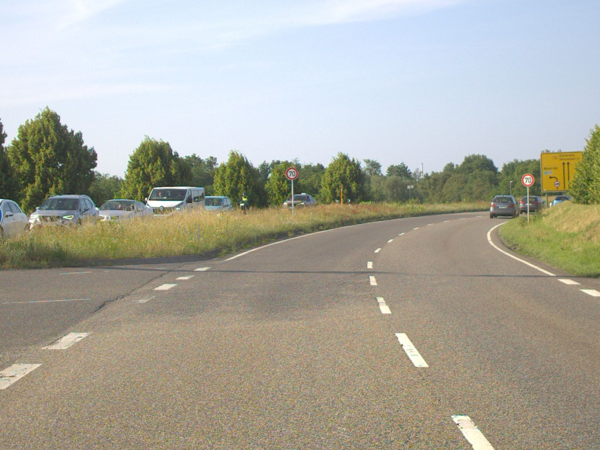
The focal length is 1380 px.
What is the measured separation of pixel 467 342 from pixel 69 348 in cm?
427

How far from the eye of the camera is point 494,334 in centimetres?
1587

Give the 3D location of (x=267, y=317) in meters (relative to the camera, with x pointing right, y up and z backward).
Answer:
(-0.42, -1.17, -17.55)

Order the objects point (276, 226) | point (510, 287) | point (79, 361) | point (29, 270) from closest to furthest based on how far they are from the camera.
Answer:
1. point (79, 361)
2. point (510, 287)
3. point (29, 270)
4. point (276, 226)

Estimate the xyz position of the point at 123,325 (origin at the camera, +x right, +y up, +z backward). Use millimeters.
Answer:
(-2075, -1171, -16202)

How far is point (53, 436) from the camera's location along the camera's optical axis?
346 inches

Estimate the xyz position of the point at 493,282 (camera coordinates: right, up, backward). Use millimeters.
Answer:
(3581, -1061, -25543)

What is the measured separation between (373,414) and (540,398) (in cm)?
160

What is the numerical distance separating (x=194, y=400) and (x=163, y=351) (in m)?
3.25

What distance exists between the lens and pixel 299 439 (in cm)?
876

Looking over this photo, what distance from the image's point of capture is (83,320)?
16.9 m

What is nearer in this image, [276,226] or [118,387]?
[118,387]

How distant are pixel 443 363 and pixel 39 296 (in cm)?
960

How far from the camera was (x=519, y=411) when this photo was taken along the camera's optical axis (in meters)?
9.93

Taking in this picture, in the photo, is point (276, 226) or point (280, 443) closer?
point (280, 443)

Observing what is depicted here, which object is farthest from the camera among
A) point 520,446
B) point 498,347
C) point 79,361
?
point 498,347

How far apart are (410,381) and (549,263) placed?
73.8ft

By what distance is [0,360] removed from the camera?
12.7 m

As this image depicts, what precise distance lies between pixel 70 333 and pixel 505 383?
221 inches

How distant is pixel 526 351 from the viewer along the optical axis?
14034 mm

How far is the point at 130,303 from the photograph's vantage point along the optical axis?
19.6 metres

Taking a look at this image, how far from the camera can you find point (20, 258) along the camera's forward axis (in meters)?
28.0
